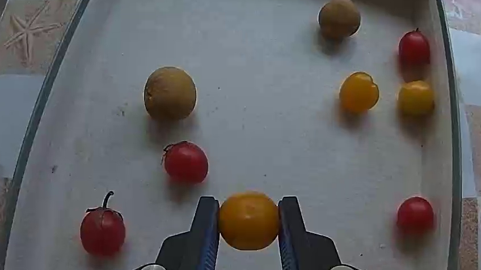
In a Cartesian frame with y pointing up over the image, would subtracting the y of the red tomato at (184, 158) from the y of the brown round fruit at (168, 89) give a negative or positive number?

positive

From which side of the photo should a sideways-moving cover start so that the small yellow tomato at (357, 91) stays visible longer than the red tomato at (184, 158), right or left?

left

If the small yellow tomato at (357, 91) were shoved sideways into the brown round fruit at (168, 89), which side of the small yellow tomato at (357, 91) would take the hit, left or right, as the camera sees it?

left

